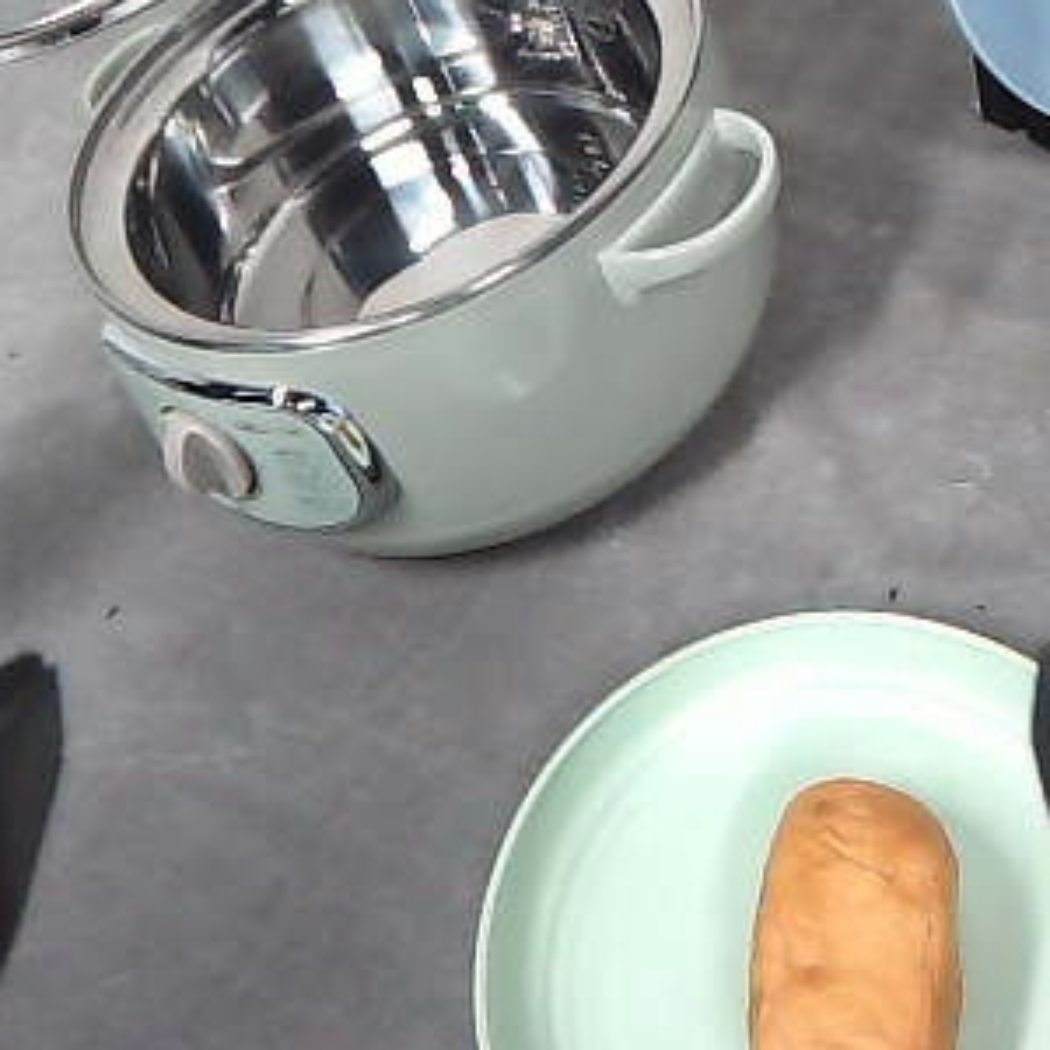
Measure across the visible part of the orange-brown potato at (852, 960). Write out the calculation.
Real span ≈ 5.1 cm
Opposite edges: (754, 960), (957, 960)
Span in pixels = 957 - 754 = 203 px
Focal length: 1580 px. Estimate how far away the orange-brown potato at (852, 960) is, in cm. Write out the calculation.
Distance from the camera = focal length · real span / span in pixels = 1580 · 5.1 / 203 = 39.7 cm
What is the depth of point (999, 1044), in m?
0.417
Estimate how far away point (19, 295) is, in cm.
77.1
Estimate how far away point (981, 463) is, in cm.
54.3
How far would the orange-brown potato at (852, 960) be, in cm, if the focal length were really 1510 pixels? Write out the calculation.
Distance from the camera = focal length · real span / span in pixels = 1510 · 5.1 / 203 = 37.9 cm
